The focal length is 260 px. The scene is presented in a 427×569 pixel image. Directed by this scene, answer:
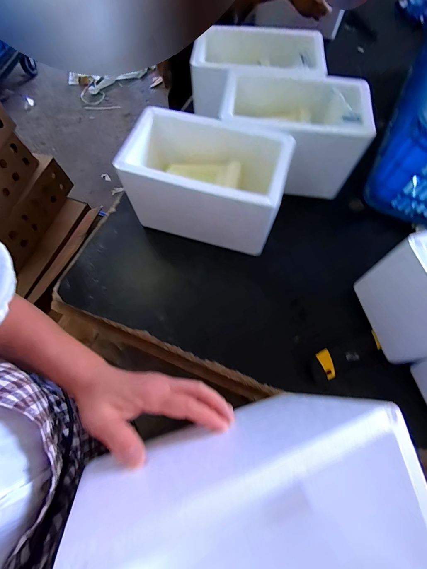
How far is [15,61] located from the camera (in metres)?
1.674

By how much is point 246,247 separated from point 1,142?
0.911 m

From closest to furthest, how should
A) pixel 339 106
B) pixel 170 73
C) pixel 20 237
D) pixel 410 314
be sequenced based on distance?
pixel 410 314 → pixel 339 106 → pixel 170 73 → pixel 20 237

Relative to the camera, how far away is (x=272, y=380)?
41.7 centimetres

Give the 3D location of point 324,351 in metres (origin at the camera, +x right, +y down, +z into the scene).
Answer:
(0.181, 0.110, 0.424)

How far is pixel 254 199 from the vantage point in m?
0.369

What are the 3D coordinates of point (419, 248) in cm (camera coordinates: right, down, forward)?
(25.8, -4.5, 32.7)

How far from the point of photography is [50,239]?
3.421 feet

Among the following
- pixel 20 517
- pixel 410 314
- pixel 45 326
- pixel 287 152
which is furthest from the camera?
pixel 287 152

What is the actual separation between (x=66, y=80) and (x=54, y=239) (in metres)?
1.523

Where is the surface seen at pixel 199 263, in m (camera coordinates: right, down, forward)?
(-0.028, -0.041, 0.510)

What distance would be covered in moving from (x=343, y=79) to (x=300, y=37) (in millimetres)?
176

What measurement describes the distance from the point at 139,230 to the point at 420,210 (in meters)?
0.558

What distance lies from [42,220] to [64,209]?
0.094m

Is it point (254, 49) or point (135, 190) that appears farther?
point (254, 49)

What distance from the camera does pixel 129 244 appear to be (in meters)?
0.527

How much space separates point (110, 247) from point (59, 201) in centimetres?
74.3

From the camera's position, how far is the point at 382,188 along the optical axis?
1.669ft

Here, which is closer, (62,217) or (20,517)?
(20,517)

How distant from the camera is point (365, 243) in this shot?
1.615 feet

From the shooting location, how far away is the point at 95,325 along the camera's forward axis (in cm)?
48.3

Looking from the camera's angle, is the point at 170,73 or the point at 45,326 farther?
the point at 170,73

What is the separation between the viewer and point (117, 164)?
40.1 centimetres
